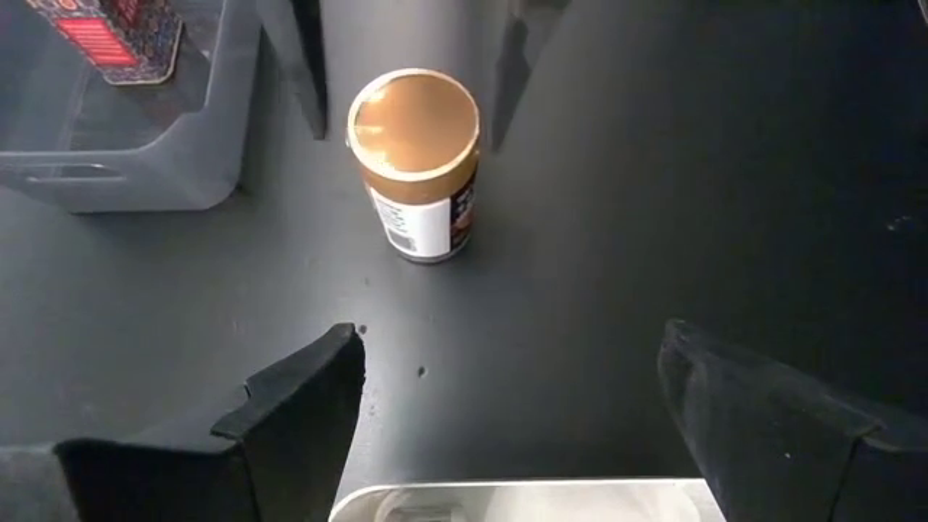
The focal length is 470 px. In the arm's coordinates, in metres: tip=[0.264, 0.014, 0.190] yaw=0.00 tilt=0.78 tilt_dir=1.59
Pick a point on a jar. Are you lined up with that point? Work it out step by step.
Jar: at (418, 183)
Spot straight below the gripper: (492, 427)
Gap right in the image ≈ -0.032 m
Gap up in the image ≈ 0.085 m
Image right, in the arm's axes = (cos(yaw), sin(yaw)) = (cos(0.00), sin(0.00)) = (1.000, 0.000)
Image up, in the arm's axes = (-sin(yaw), cos(yaw)) = (0.000, 1.000)
Move = gap right × image right + gap up × image up = -0.032 × (1.000, 0.000) + 0.085 × (0.000, 1.000) = (-0.032, 0.085) m
Target = tip + move = (0.264, 0.014) + (-0.032, 0.085) = (0.232, 0.099) m
Length of the move = √((-0.032)² + 0.085²) = 0.091 m
Lined up (within 0.02 m)? 0.091 ≥ 0.02, so no
